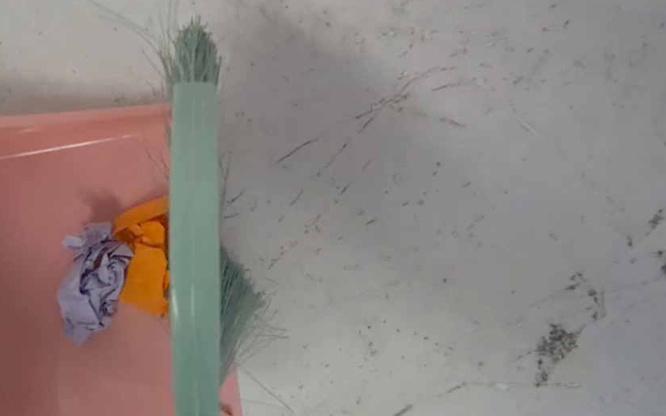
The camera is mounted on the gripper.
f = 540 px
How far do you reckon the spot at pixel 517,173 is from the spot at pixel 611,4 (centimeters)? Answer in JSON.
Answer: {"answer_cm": 8.0}
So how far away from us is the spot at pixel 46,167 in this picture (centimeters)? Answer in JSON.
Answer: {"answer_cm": 20.2}
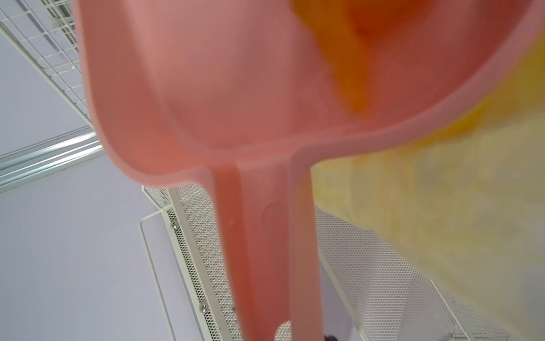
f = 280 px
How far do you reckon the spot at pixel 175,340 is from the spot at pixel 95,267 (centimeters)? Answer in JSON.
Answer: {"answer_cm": 15.5}
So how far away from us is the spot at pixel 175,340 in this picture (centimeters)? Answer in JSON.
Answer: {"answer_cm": 32.5}
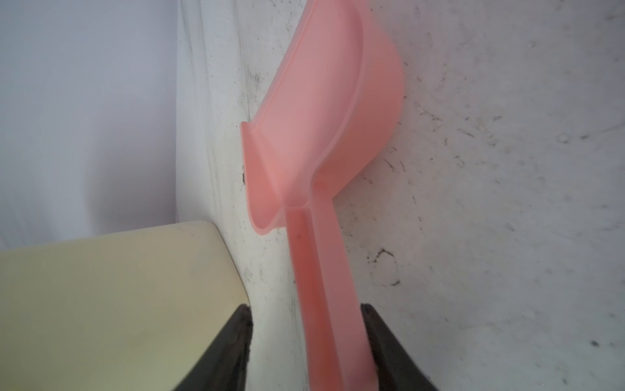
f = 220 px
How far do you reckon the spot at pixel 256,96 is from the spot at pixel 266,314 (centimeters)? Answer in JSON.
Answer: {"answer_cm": 22.0}
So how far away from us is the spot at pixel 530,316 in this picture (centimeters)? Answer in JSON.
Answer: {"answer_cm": 8.9}
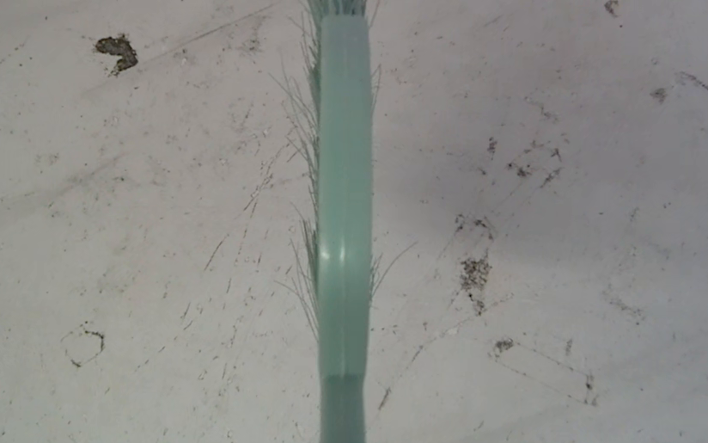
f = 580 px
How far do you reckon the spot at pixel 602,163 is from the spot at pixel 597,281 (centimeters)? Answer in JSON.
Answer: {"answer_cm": 6.1}
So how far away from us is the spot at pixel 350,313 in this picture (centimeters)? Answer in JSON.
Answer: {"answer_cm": 9.8}
